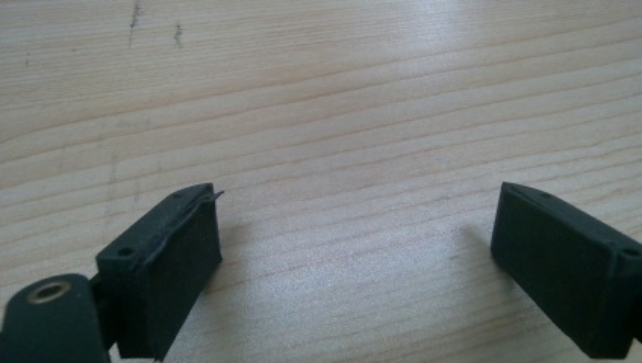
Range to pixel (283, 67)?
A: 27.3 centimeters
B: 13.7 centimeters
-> B
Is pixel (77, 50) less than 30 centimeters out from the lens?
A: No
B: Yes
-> B
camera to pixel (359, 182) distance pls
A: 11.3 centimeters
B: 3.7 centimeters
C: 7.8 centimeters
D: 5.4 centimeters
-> A
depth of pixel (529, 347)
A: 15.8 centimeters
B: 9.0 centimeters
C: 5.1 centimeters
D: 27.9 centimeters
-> B
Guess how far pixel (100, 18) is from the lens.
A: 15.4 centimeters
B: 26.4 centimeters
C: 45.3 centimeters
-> A
